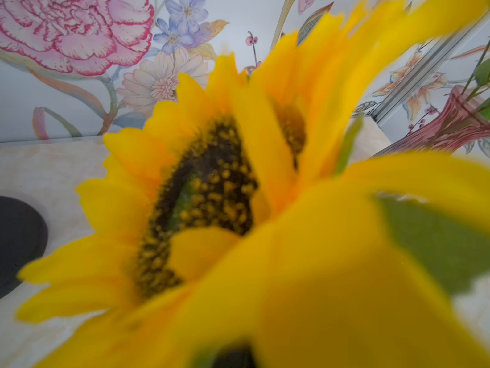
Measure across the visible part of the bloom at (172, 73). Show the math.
Real size ≈ 13.5 cm
Endpoints: (123, 101), (202, 57)
Size in pixels = sqrt((202 - 123)^2 + (101 - 57)^2) = 90 px
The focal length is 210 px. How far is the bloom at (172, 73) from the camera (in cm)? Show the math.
Distance = focal length * real size / size in pixels = 210 * 13.5 / 90 = 31.5 cm
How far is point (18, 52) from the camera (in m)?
0.222
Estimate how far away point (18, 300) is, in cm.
20.4
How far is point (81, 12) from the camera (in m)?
0.218
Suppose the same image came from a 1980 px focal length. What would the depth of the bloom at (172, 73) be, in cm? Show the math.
Distance = focal length * real size / size in pixels = 1980 * 13.5 / 90 = 297.0 cm
